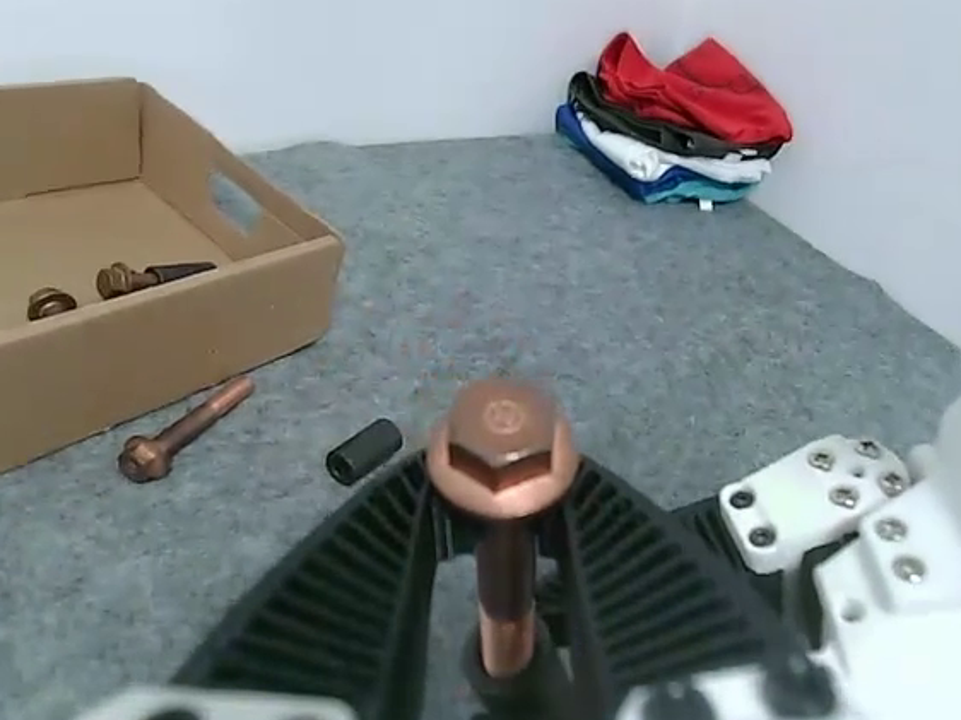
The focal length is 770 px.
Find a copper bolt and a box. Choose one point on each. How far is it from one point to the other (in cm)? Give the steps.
Copper bolt: pixel (146, 457), depth ≈ 31.6 cm
Box: pixel (112, 178), depth ≈ 47.3 cm
Gap in the image plane ≈ 17.6 cm
Depth gap = 47.3 - 31.6 = 15.7 cm
Straight-line distance = √(gap in the image plane² + depth gap²) = √(17.6² + 15.7²) = 23.6 cm
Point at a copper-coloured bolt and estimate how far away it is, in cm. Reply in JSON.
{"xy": [43, 301], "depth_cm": 36.0}
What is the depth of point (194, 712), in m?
0.072
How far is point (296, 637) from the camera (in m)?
0.086
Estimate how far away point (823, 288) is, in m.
0.678
